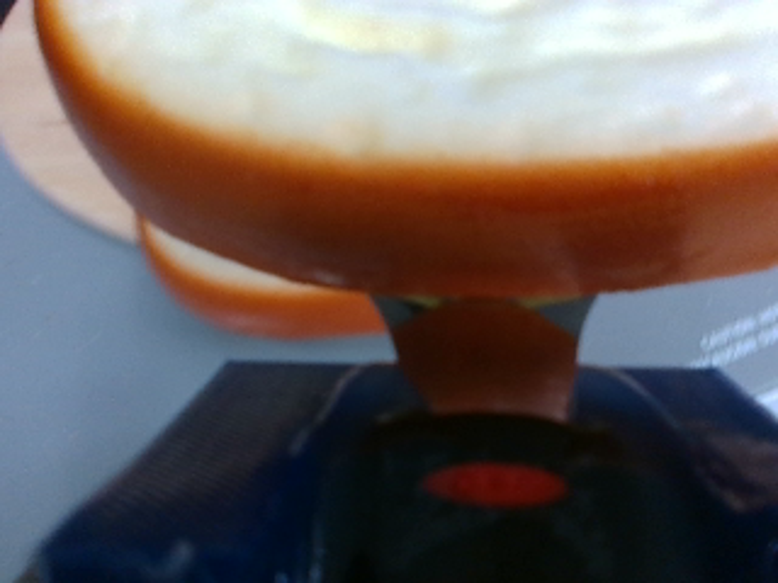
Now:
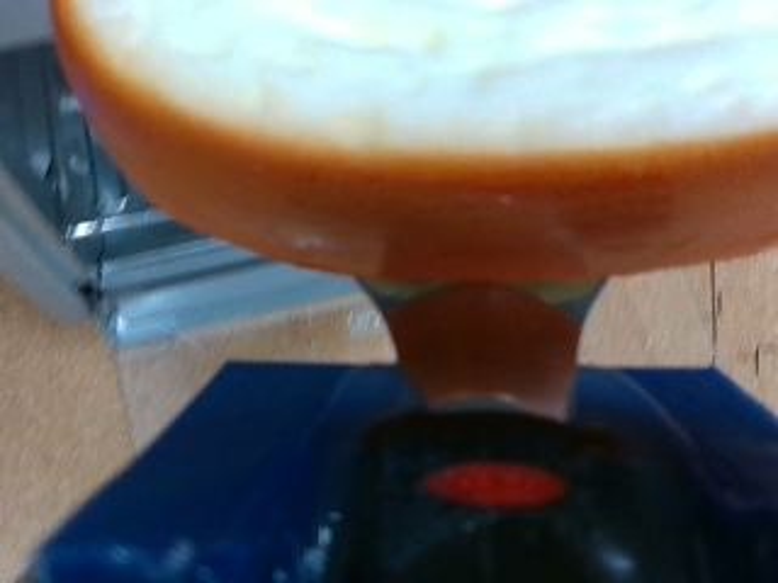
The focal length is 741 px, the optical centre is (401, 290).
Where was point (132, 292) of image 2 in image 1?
out of view
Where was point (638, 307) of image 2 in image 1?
out of view
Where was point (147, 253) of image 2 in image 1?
out of view
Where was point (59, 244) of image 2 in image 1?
out of view
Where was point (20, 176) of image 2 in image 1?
out of view
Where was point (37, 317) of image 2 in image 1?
out of view
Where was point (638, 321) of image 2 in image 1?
out of view
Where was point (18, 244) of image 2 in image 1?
out of view
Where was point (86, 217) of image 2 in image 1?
out of view
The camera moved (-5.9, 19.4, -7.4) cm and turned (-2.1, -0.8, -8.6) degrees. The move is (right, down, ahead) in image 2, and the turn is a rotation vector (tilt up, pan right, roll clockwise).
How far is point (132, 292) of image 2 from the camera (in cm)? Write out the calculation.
Match in image 1: out of view, so can't triangulate
Depth by eye ≈ 35.6 cm
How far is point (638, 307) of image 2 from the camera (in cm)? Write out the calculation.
Match in image 1: out of view, so can't triangulate
Depth by eye ≈ 43.5 cm
